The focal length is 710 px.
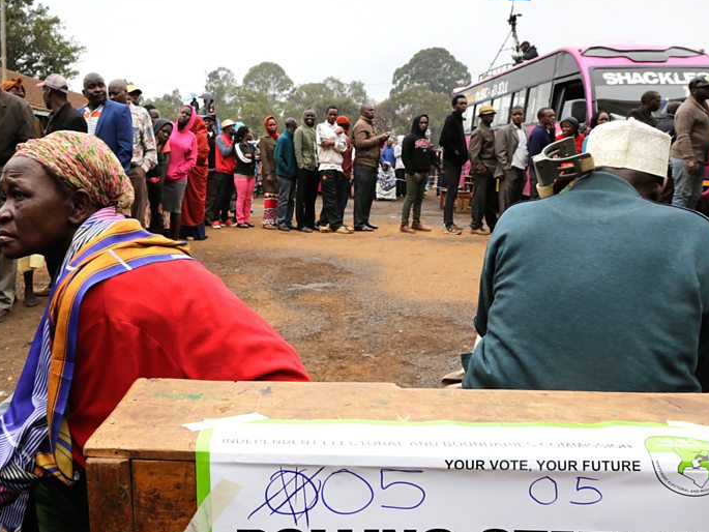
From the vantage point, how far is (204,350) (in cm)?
154

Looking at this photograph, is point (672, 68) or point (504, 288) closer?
point (504, 288)

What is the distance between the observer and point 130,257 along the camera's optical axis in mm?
1609

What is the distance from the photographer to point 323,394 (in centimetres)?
135

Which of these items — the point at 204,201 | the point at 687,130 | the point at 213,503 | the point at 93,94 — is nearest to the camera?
the point at 213,503

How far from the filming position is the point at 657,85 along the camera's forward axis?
1110 cm

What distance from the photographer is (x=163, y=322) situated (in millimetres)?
1522

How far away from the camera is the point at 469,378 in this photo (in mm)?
2055

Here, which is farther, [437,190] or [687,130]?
[437,190]

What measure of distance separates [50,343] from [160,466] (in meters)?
0.64

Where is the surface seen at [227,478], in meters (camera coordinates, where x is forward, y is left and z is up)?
(1.07, 0.20, -0.33)

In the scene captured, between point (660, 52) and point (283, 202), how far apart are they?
6216mm

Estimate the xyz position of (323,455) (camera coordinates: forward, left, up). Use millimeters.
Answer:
(1074, 48, -287)

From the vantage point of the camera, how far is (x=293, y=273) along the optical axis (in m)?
7.53

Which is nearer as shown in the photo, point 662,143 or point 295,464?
point 295,464

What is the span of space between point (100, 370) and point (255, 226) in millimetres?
10641

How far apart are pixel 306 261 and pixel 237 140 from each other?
389cm

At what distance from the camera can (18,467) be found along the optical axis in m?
1.56

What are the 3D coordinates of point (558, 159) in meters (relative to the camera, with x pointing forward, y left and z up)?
(2.22, -0.60, 0.32)

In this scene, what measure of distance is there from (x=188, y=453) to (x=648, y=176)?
5.74 ft

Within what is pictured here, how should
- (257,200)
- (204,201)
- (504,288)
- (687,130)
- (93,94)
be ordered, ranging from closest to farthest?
(504,288) < (93,94) < (687,130) < (204,201) < (257,200)

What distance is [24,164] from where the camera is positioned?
1864 mm

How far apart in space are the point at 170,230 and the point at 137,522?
316 inches
